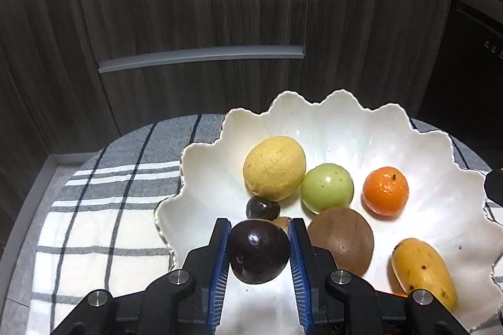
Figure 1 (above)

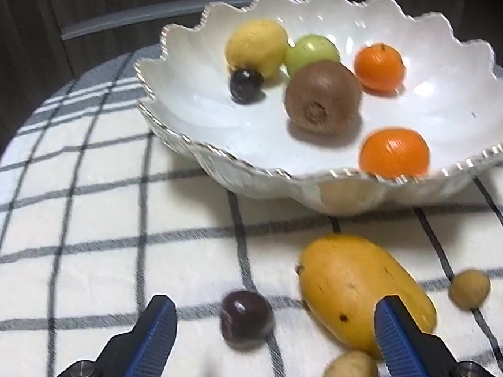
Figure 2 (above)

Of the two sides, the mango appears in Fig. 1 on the right.
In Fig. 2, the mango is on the right.
